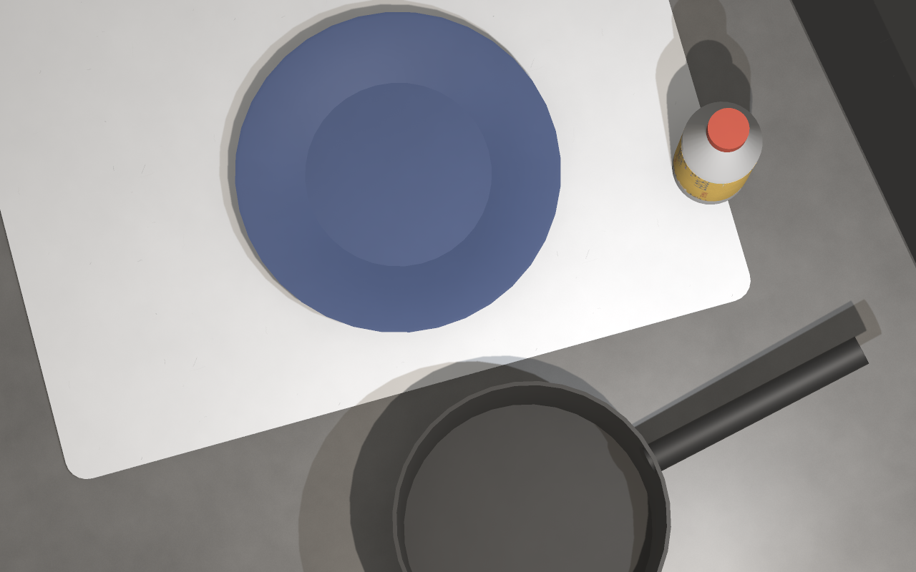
Q: i need the depth for the point at x=424, y=468
Measure in meters. Reply in plain English.
A: Somewhere near 2.12 metres.
Q: distance from the plate at pixel x=398, y=171 to the point at x=235, y=186? Measure in meters. Reply in plain English.
A: I get 0.13 metres.
Q: Can you tell how far the bottle at pixel x=716, y=152 is from the camera? Measure in meters. Reply in plain English.
A: Its depth is about 2.03 metres.
